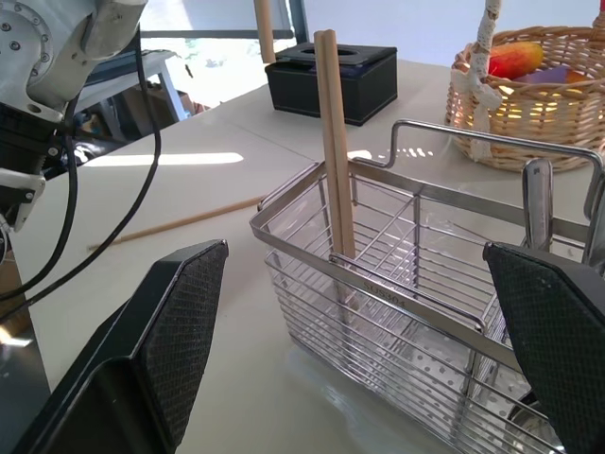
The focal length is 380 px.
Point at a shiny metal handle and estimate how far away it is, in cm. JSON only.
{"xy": [536, 202], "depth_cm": 18.4}
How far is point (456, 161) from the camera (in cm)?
48.3
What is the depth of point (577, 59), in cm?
49.0
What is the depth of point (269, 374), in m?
0.297
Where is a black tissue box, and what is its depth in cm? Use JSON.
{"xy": [371, 83], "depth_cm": 59.6}
